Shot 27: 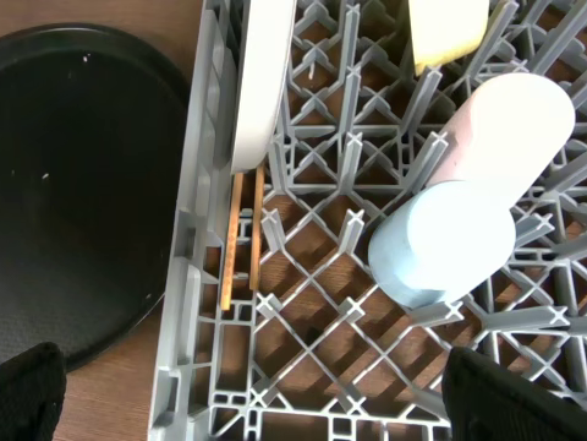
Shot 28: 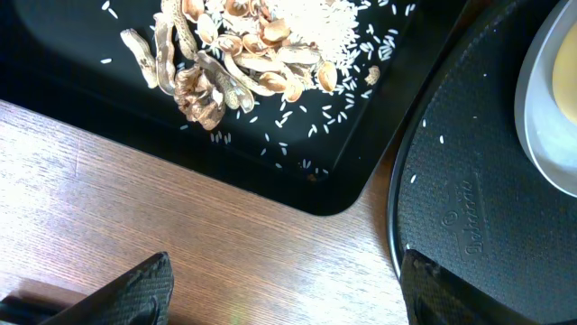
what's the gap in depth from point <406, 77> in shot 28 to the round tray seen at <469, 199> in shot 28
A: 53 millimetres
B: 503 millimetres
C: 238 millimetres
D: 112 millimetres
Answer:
A
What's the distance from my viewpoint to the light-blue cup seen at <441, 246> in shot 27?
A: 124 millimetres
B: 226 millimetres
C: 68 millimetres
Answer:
B
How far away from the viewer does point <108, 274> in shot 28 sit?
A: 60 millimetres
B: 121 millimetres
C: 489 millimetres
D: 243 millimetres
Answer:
D
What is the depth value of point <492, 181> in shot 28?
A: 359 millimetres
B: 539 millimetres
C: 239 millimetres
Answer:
C
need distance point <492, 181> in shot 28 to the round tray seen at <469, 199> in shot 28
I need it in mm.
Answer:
23 millimetres.
